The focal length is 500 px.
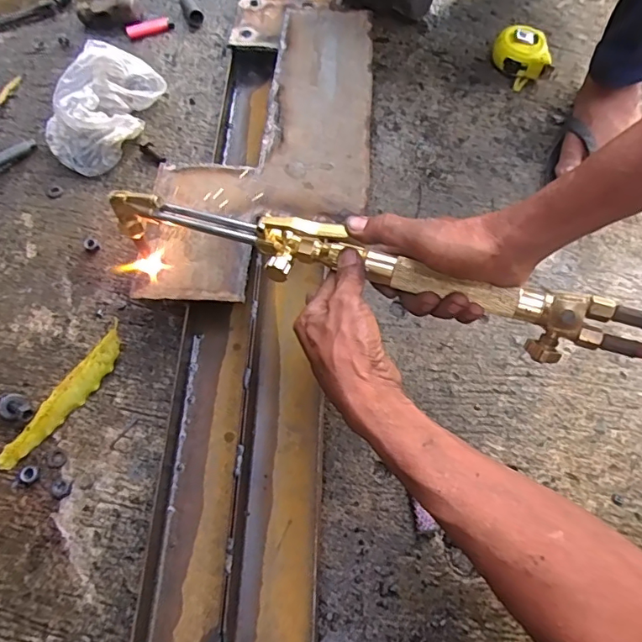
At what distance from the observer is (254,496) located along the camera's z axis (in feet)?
1.597

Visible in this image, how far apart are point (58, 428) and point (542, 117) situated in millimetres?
737

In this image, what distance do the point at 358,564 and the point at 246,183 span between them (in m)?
0.433

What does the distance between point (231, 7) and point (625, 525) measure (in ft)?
3.010

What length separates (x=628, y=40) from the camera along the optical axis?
0.564 metres

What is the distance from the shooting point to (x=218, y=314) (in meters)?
0.581

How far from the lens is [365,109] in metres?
0.656

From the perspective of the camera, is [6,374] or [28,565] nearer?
[28,565]

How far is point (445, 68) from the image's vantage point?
29.46 inches

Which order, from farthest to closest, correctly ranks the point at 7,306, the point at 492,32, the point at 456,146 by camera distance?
the point at 492,32
the point at 456,146
the point at 7,306

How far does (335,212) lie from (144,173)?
0.941ft

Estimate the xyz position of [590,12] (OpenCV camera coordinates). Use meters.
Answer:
(0.430, -0.493, 0.803)

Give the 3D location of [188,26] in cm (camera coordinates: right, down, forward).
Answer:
(-21.4, -47.6, 81.4)

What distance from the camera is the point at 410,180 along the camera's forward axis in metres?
0.662

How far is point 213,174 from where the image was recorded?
609mm

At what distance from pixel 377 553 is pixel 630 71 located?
1.991ft

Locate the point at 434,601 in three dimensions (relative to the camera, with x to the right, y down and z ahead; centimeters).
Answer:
(10.3, 25.5, 45.7)

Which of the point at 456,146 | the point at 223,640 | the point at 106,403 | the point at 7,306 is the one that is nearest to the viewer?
the point at 223,640

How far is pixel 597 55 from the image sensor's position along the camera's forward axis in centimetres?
62.2

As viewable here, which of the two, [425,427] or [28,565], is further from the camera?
[28,565]

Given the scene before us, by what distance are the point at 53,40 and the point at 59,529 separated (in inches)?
29.55

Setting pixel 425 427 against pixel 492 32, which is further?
pixel 492 32

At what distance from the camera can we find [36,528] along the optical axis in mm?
488
